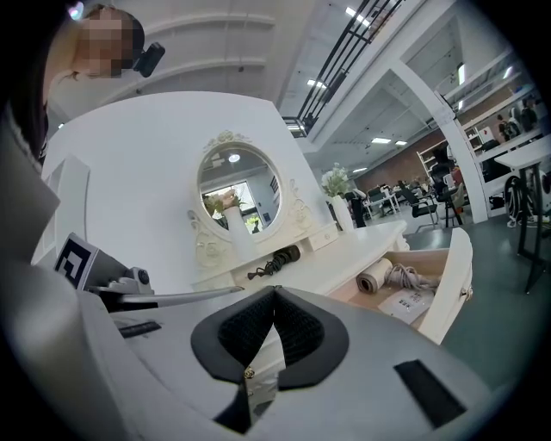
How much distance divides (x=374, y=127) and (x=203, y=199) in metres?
4.43

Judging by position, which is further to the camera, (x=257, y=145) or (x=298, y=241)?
(x=257, y=145)

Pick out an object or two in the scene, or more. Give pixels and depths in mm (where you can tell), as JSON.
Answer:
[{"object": "paper roll", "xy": [376, 276], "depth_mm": 307}, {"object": "drawer", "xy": [412, 297]}]

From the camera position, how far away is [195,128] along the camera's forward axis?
67.5cm

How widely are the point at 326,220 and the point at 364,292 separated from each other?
0.53 meters

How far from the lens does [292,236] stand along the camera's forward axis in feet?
2.26

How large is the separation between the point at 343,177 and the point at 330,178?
0.07 m

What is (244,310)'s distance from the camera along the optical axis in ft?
0.23

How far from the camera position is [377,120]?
2.27 meters

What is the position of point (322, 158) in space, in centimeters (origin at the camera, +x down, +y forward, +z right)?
(-187.0, 363.4, 140.1)

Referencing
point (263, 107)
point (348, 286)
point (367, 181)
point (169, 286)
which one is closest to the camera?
point (348, 286)

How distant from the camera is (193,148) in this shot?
64.5 cm

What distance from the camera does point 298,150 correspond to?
0.88 m

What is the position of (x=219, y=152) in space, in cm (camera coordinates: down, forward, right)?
(-41.8, 70.8, -34.9)

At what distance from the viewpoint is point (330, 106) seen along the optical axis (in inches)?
76.73

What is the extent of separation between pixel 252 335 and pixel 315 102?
400.6 centimetres

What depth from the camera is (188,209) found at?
580mm

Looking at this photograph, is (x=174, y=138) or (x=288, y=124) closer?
(x=174, y=138)
